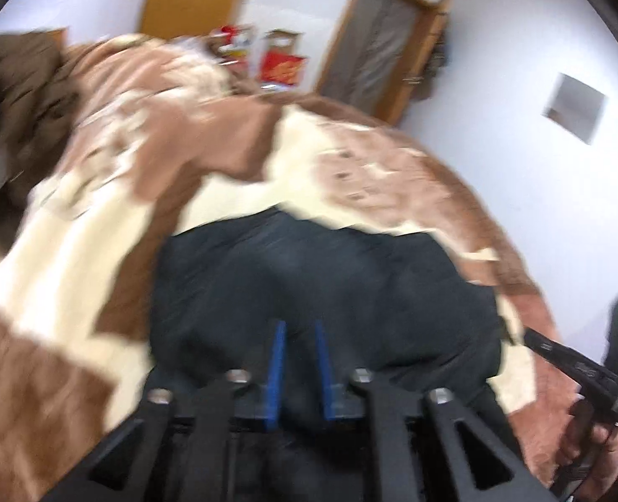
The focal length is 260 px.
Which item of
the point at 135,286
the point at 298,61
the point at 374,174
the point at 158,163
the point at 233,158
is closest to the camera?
the point at 135,286

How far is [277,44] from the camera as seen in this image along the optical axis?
1.842m

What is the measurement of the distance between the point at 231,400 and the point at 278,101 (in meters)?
0.992

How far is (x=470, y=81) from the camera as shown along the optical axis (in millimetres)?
1454

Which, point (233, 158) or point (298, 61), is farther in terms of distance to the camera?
point (298, 61)

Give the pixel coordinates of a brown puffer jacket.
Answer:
(8, 109)

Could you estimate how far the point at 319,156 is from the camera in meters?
0.616

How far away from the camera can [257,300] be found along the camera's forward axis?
0.238 metres

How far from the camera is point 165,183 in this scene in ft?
1.285

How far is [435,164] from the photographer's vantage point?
96.1cm

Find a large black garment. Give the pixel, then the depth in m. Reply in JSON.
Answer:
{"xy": [327, 290], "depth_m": 0.255}

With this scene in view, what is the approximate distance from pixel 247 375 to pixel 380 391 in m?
0.044

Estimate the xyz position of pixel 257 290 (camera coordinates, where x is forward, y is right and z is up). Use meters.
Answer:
(0.241, -0.049, -0.038)

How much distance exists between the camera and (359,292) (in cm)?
26.9

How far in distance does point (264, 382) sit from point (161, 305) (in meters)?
0.177

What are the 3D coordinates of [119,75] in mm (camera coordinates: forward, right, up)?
(365, -428, 413)

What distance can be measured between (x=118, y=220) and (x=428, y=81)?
2.819 meters

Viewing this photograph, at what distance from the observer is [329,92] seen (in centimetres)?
257.9

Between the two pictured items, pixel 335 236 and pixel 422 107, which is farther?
pixel 422 107
